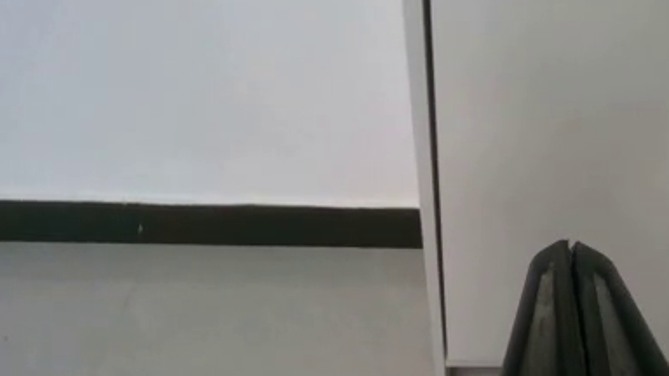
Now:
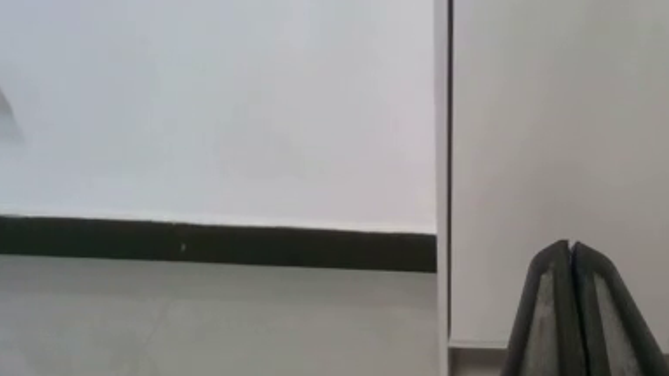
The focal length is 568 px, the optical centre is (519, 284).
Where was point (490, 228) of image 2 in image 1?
[488, 245]
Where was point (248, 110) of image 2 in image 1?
[193, 71]
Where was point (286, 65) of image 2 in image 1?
[232, 14]
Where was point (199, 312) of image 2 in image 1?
[163, 305]
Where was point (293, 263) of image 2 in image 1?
[268, 243]
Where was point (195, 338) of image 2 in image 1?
[161, 337]
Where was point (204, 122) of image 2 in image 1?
[142, 86]
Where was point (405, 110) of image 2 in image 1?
[384, 67]
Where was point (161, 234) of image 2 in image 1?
[113, 214]
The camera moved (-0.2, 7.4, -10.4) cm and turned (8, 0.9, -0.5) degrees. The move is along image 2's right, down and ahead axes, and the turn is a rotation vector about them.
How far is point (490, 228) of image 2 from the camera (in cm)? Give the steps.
Match in image 1: (488, 245)
Lens distortion: small
Corrected for the turn = (488, 245) rotated by (-8, -0.9, 0.5) degrees = (479, 324)
Shift in y = 324 − 228 = 96 px
Pixels from centre = 324 − 284 = 40 px
Depth = (focal length × move down − pixels from centre × move ahead) / shift = (568 × 7.4 − 40 × (-10.4)) / 96 = (4203.2 − (-416)) / 96 = 4619.2 / 96 = 48.1 cm
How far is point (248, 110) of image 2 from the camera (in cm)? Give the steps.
Match in image 1: (193, 71)
Lens distortion: small
Corrected for the turn = (193, 71) rotated by (-8, -0.9, 0.5) degrees = (196, 153)
Shift in x = 196 − 248 = -52 px
Pixels from centre = 196 − 519 = -323 px
Depth = (focal length × move right − pixels from centre × move ahead) / shift = (568 × (-0.2) − (-323) × (-10.4)) / (-52) = (-113.6 − 3359.2) / (-52) = -3472.8 / (-52) = 66.8 cm
